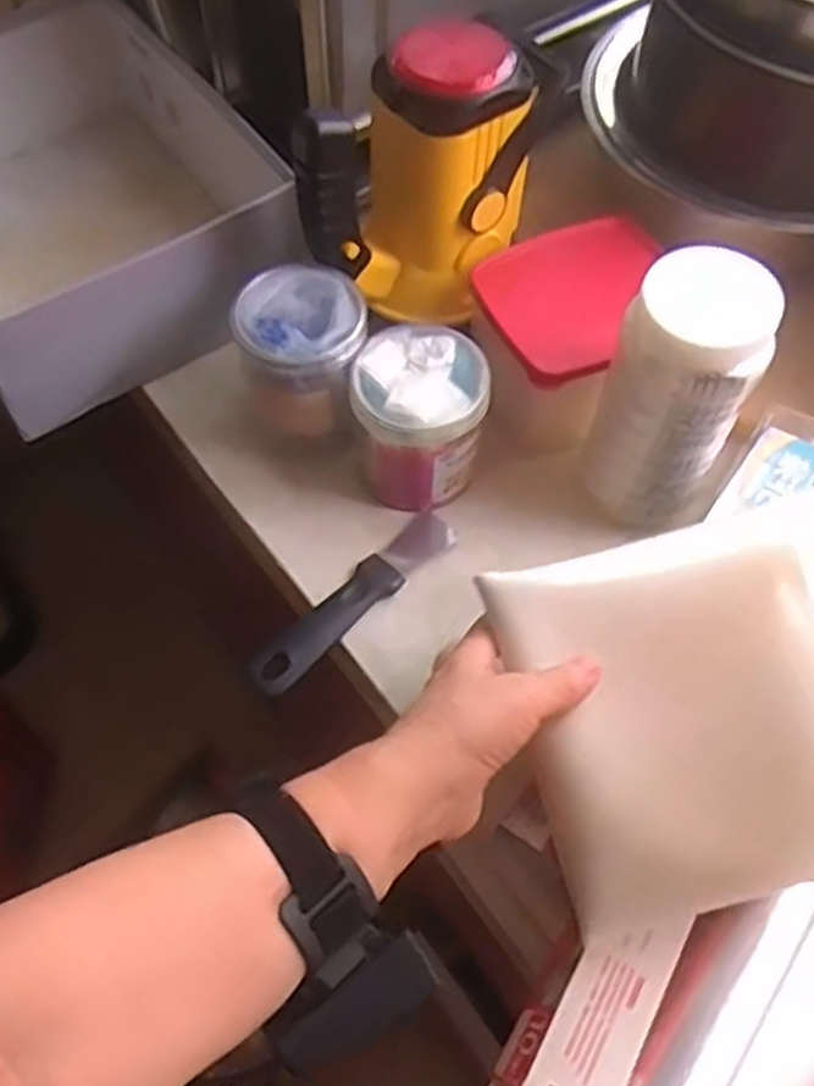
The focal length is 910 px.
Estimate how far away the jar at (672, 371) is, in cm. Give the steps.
Edges: (742, 253), (608, 521)
Actual span across the line of sight ≈ 17.3 cm
Span in pixels = √((742 - 608)² + (521 - 253)²) = 300 px
Depth = focal length × actual span / span in pixels = 910 × 17.3 / 300 = 52.5 cm
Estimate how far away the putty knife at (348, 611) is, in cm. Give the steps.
Edges: (255, 685), (444, 520)
Actual span across the line of sight ≈ 15.9 cm
Span in pixels = √((444 - 255)² + (685 - 520)²) = 251 px
Depth = focal length × actual span / span in pixels = 910 × 15.9 / 251 = 57.6 cm
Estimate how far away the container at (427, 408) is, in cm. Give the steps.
Edges: (416, 325), (416, 513)
Actual span across the line of sight ≈ 12.2 cm
Span in pixels = 513 - 325 = 188 px
Depth = focal length × actual span / span in pixels = 910 × 12.2 / 188 = 59.1 cm
